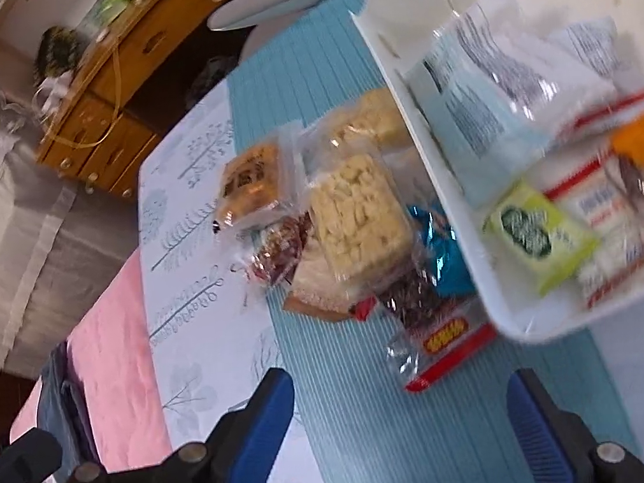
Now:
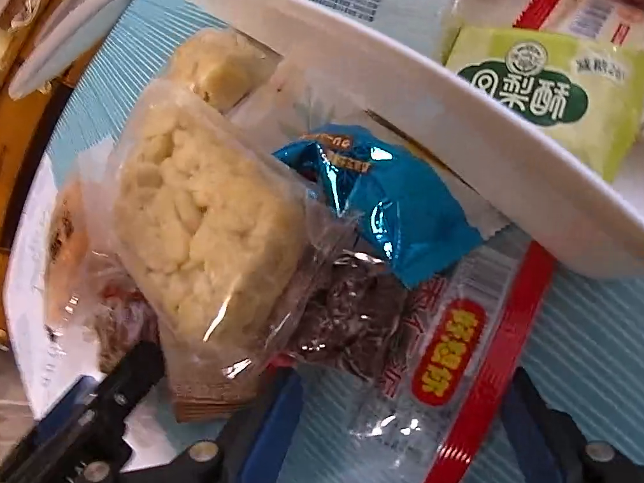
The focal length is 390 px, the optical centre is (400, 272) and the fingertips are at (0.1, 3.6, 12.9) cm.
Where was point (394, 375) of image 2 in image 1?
[418, 333]
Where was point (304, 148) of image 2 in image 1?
[424, 214]
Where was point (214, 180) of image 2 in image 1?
[379, 209]
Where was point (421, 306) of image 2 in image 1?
[444, 310]
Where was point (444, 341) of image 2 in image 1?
[446, 330]
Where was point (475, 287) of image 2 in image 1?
[470, 313]
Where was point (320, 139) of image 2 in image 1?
[432, 213]
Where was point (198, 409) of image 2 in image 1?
[302, 306]
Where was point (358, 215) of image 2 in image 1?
[434, 255]
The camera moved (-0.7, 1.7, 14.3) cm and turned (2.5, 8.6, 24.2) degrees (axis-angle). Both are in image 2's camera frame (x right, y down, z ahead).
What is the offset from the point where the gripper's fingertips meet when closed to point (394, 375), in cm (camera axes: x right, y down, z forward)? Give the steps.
In image 1: (418, 333)
Lens distortion: too large to triangulate
Estimated depth: about 11.7 cm
Right of the camera = (x - centre x) * depth / focal length = (394 - 400) * 11.7 / 390 = -0.2 cm
Down from the camera = (y - centre y) * depth / focal length = (375 - 272) * 11.7 / 390 = 3.1 cm
From the fingertips = (right, down, depth) - fingertips = (-0.2, 3.1, 11.7) - (0.1, 3.6, 12.9) = (-0.3, -0.5, -1.2) cm
Between the fingers? yes
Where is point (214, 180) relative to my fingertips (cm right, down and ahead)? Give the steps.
In image 1: (379, 209)
Lens distortion: too large to triangulate
Estimated depth: about 11.0 cm
Right of the camera: about -5.8 cm
Down from the camera: about -2.9 cm
From the fingertips = (right, down, depth) - fingertips = (-5.8, -2.9, 11.0) - (0.1, 3.6, 12.9) = (-5.9, -6.5, -1.9) cm
Between the fingers? no
